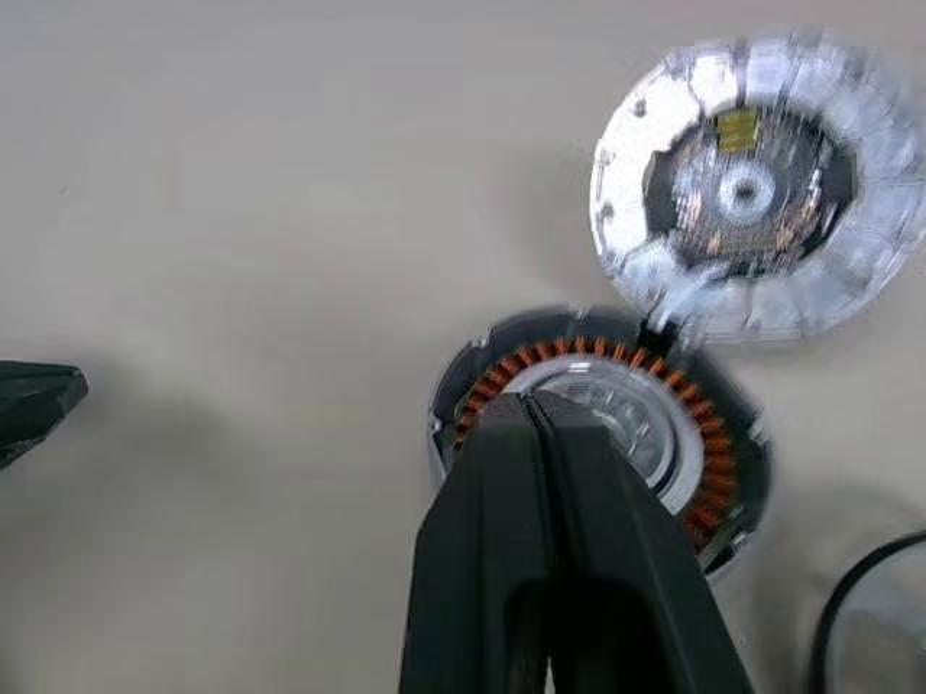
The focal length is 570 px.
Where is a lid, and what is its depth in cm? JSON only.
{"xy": [757, 177], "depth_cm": 16.3}
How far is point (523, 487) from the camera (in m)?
0.066
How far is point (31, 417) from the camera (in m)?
0.161
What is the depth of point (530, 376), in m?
0.157
